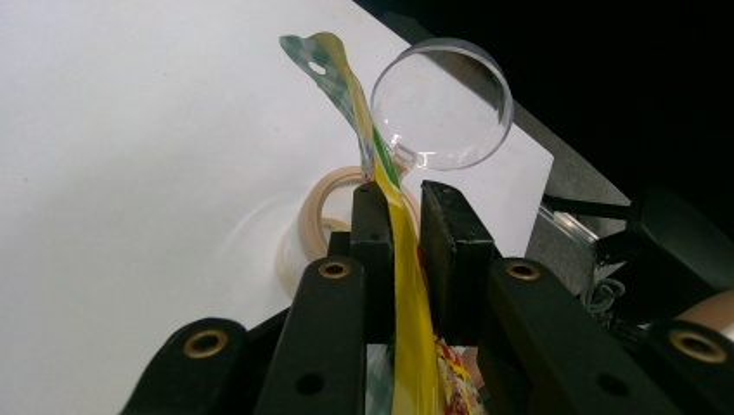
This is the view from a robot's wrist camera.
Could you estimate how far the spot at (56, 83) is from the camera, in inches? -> around 11.0 in
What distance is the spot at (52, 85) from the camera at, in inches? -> around 11.0 in
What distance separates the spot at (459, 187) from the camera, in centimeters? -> around 39.3 cm
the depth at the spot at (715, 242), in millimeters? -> around 376 mm
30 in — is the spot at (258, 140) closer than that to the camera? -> yes
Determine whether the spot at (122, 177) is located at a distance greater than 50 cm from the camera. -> no
